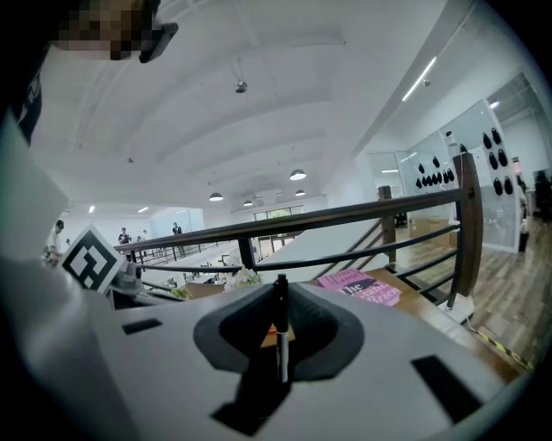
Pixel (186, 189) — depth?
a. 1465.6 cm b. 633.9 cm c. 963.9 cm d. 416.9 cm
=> d
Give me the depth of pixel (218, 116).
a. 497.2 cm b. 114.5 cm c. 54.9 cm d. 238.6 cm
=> d
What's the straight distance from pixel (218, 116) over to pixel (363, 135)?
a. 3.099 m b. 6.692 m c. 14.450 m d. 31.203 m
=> a
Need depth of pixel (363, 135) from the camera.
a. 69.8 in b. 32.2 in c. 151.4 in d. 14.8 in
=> a
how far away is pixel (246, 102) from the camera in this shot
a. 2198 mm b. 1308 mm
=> a
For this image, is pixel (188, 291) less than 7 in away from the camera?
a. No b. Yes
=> a
